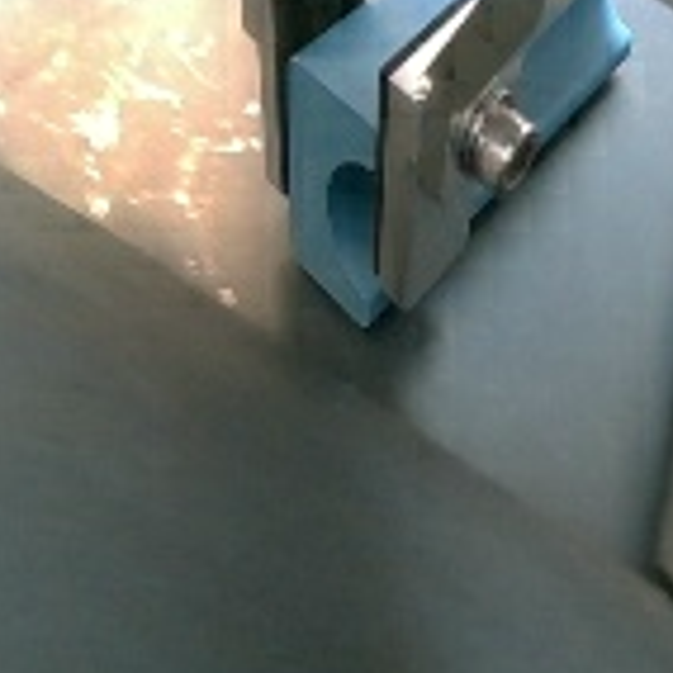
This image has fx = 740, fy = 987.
A string stretched from the point at (30, 201) to the point at (428, 291) would measure 3 inches.
Given the point at (125, 632) and the point at (504, 319), the farther one from the lens is the point at (504, 319).
In terms of distance to the camera, between the point at (144, 575) and the point at (30, 201) the larger belongs to the point at (30, 201).
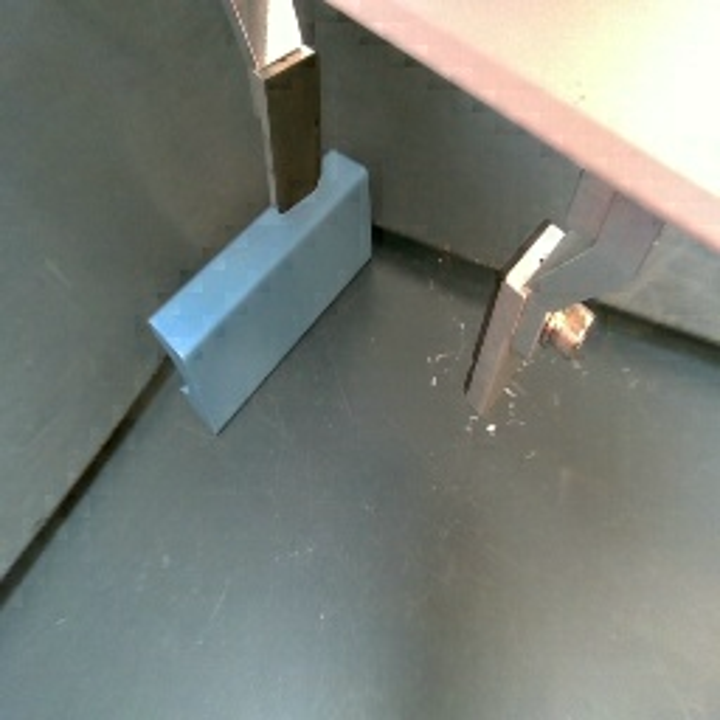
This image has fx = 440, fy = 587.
A string stretched from the point at (510, 150) to the point at (538, 561) would measure 5 inches.
Given the point at (189, 209) and the point at (29, 133), the farther one from the lens is the point at (189, 209).
In terms of distance to the camera, between the point at (538, 561) and the point at (66, 496) the larger belongs to the point at (66, 496).
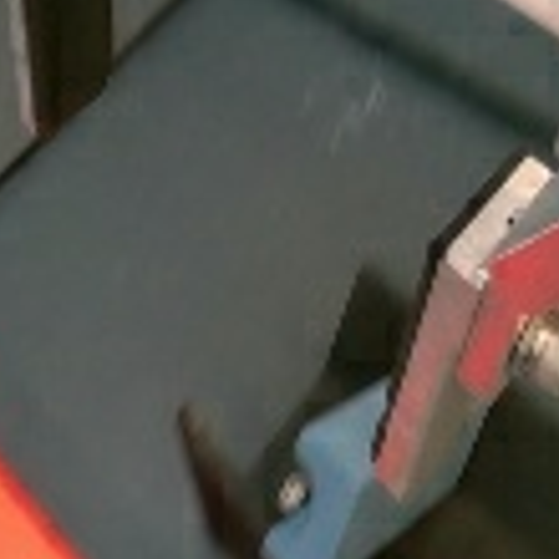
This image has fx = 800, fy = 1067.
A string stretched from the point at (33, 541) to the point at (94, 88) would measure 6 inches.
Given the point at (383, 205) and the point at (88, 94), the farther one from the lens is the point at (383, 205).
In terms of distance to the camera, between the point at (63, 398) and the point at (94, 88) the larger belongs to the point at (63, 398).
